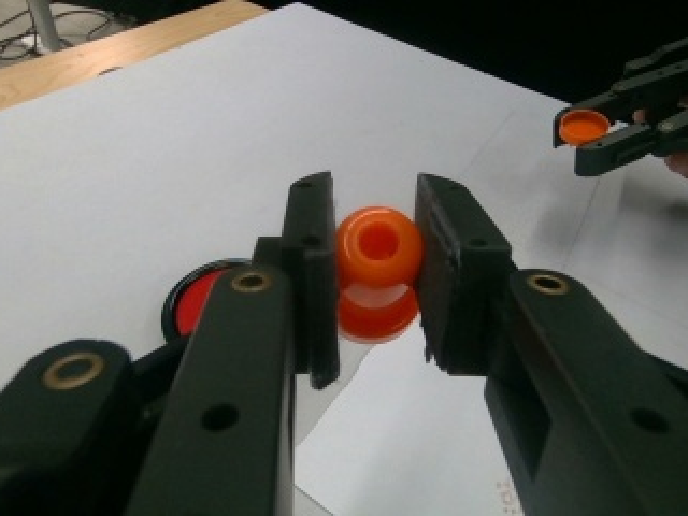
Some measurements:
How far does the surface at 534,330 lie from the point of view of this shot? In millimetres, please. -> 66
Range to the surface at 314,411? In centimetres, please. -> 21.1
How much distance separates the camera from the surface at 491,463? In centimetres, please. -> 20.6
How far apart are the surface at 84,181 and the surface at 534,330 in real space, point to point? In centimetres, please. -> 30.2
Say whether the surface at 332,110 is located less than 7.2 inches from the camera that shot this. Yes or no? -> No
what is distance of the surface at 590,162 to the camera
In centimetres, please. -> 27.0
